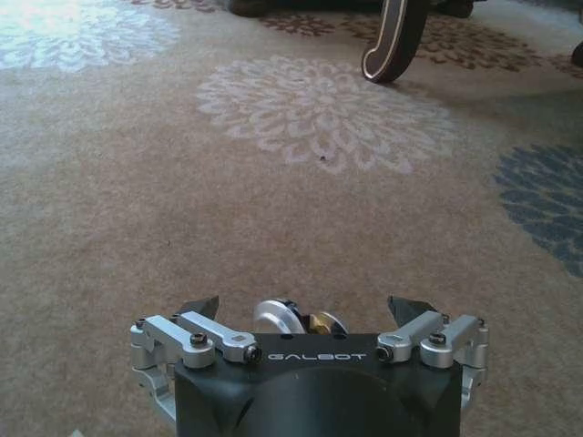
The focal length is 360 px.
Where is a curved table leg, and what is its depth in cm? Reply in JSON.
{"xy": [387, 59], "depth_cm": 67.1}
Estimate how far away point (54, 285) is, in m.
0.294
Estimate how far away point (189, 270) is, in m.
0.320
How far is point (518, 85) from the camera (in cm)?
79.4
